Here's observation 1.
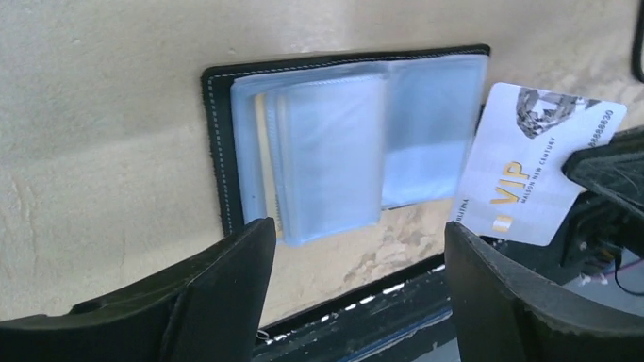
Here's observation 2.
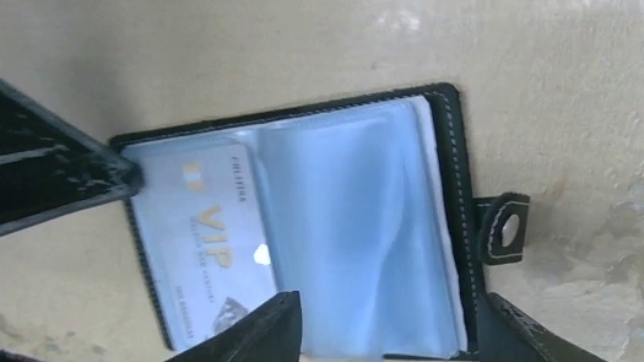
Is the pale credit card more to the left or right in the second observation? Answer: left
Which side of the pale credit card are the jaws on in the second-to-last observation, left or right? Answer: left
